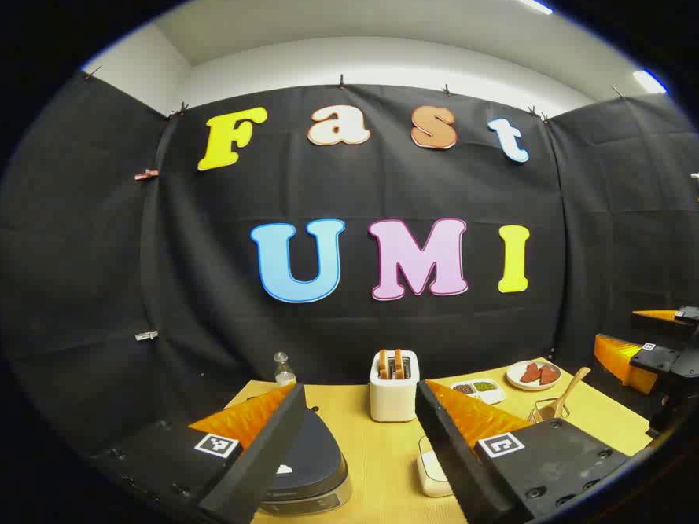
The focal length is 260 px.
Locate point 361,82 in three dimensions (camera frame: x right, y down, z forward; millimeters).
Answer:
(39, -906, 843)

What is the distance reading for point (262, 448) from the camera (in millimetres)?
61

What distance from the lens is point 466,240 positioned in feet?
2.695

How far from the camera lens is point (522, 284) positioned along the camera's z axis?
2.645ft

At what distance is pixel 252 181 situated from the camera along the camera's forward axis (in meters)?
0.838

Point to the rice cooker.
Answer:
(307, 466)

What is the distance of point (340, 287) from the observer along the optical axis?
0.821 metres

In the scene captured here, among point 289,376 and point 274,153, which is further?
point 274,153

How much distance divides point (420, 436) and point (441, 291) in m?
0.537

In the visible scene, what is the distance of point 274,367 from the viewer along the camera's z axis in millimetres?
801

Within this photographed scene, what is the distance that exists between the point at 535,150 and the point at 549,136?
0.198 m

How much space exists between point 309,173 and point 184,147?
647 millimetres

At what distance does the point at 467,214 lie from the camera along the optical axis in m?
0.824

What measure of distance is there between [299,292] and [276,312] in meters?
0.113

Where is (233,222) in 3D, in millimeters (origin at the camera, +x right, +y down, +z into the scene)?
(-422, -165, 834)

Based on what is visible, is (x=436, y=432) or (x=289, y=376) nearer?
(x=436, y=432)

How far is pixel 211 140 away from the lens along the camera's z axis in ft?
2.725

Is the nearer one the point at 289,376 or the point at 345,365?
the point at 289,376
